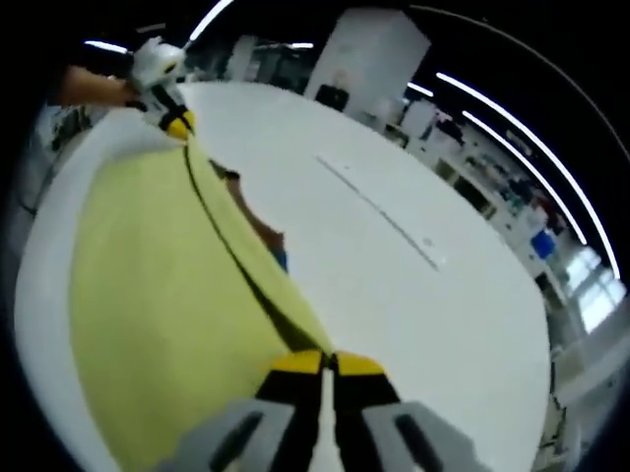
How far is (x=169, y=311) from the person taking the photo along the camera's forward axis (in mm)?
102

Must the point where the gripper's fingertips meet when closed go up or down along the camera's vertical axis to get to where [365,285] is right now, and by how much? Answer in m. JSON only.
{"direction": "up", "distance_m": 0.026}

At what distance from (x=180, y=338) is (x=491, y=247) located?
533 mm

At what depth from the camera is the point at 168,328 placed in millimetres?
95

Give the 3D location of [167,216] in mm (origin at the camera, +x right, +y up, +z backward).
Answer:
(-148, 34, -154)

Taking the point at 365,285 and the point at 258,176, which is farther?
the point at 258,176

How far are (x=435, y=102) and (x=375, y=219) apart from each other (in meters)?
5.593

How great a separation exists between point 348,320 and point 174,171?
262 mm

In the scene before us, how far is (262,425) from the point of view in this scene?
45 mm

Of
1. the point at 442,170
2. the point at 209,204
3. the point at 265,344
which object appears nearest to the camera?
the point at 265,344

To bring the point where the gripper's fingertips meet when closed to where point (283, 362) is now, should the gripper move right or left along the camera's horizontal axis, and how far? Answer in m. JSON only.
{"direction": "left", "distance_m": 0.030}

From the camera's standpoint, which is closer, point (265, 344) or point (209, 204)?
point (265, 344)

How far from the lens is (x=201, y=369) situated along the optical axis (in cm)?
8.9

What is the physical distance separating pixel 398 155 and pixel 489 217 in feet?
5.698

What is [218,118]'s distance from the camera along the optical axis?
380mm

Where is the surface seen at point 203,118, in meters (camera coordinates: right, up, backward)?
(-0.297, 0.331, -0.367)

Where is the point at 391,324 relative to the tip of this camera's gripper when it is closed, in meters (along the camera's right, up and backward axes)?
(0.045, -0.005, -0.032)

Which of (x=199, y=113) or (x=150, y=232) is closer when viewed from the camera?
(x=150, y=232)

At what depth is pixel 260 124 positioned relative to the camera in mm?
397

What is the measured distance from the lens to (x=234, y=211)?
6.97 inches

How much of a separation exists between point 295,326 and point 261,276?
0.142ft

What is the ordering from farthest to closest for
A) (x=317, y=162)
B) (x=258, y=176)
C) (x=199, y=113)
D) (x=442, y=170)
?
(x=442, y=170)
(x=199, y=113)
(x=317, y=162)
(x=258, y=176)

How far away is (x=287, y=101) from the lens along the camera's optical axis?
72.5 cm

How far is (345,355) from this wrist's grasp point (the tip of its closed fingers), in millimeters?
29

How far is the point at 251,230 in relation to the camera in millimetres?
162

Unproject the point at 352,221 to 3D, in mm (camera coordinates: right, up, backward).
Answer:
(34, 36, -238)

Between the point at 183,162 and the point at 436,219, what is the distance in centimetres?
40.7
